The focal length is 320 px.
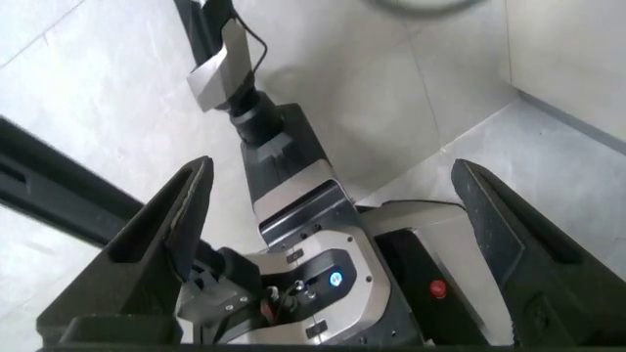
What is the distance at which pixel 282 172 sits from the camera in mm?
538

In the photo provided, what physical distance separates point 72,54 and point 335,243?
0.56 meters

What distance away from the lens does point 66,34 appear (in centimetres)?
54.0

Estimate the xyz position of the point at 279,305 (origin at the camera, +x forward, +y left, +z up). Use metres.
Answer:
(0.399, 0.041, -0.164)

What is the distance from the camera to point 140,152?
0.70m

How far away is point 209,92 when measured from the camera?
1.654 feet

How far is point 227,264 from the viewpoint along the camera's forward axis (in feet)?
1.13

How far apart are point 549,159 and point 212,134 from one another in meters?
0.81

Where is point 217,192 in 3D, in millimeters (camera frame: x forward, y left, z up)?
(821, 242, -46)

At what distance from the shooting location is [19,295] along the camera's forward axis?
2.890 feet

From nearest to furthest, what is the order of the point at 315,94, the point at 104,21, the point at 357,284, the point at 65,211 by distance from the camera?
1. the point at 65,211
2. the point at 357,284
3. the point at 104,21
4. the point at 315,94

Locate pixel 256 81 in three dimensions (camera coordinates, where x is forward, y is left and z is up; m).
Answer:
(0.739, 0.127, 0.213)

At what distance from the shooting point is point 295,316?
0.40 meters

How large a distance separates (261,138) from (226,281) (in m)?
0.31

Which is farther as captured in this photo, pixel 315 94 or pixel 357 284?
pixel 315 94

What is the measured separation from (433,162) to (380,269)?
67.7cm

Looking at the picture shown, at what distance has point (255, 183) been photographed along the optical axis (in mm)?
571

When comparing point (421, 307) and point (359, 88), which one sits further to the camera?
point (359, 88)

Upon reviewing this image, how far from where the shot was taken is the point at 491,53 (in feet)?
2.72

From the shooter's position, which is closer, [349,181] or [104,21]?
[104,21]

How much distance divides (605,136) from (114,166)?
1.10m

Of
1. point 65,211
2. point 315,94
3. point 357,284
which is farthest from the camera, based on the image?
point 315,94

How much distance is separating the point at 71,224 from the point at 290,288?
24.8 centimetres
